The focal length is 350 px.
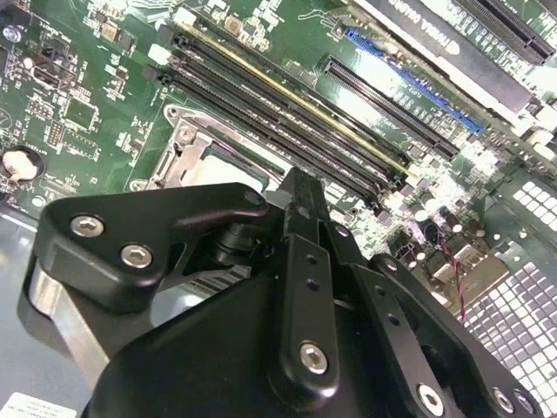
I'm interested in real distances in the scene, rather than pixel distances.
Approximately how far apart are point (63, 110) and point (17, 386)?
147 millimetres

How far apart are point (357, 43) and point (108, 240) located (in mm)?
157

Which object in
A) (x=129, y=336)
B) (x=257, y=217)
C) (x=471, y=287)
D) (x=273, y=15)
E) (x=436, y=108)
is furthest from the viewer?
(x=471, y=287)

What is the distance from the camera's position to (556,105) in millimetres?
187

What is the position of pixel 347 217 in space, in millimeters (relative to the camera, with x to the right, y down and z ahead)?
(46, 7, 228)

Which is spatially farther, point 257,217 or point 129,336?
point 257,217

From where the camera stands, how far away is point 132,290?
2.59 inches

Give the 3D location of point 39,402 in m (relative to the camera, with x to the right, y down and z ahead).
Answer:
(-0.115, 0.095, 0.165)

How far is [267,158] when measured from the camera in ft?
0.680

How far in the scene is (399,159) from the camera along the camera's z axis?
0.201 meters

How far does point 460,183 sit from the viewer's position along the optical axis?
0.214 metres

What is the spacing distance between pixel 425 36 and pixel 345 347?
9.9 cm

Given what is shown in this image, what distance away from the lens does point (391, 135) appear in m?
0.200

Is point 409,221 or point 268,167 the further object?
point 409,221

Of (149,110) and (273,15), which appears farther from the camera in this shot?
(149,110)

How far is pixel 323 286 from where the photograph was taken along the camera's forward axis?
84mm

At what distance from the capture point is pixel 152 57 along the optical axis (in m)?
0.166

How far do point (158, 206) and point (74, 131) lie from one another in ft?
0.512

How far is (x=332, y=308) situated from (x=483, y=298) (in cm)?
17.7

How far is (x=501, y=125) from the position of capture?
0.416 feet

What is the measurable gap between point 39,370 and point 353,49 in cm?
23.1

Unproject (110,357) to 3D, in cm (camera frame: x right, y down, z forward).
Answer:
(-3.0, 2.7, 6.1)

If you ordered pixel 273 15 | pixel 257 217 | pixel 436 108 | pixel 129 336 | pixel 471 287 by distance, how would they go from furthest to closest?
pixel 471 287 > pixel 436 108 > pixel 273 15 > pixel 257 217 > pixel 129 336
